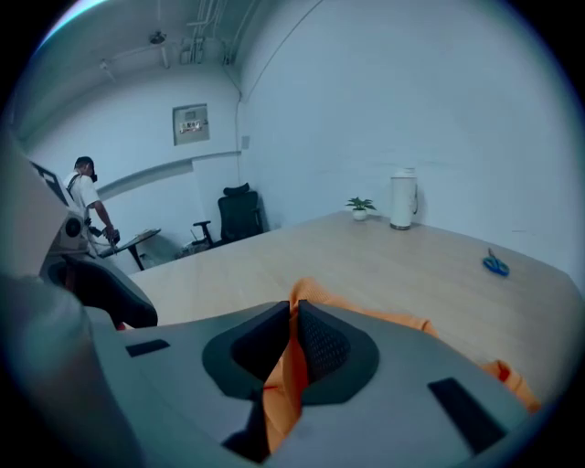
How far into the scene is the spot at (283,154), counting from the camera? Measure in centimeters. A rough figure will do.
The depth of the spot at (283,154) is 99 cm.

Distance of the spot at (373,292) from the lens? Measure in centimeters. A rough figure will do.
The spot at (373,292) is at a depth of 19 cm.

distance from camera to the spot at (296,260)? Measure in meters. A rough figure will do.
In this image, the depth of the spot at (296,260) is roughly 0.31 m.

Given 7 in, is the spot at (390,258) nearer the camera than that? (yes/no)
No

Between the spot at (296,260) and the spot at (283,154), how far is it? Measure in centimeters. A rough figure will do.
A straight line from the spot at (283,154) to the spot at (296,260) would be 97 cm long.

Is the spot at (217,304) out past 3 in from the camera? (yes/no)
Yes

